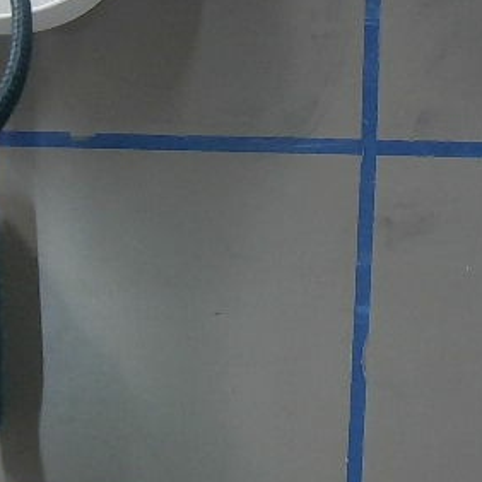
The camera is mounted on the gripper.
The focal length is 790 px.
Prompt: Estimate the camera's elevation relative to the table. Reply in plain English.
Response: It's 50.2 centimetres up.

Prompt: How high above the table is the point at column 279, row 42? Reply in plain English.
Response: Its height is 0.0 centimetres.

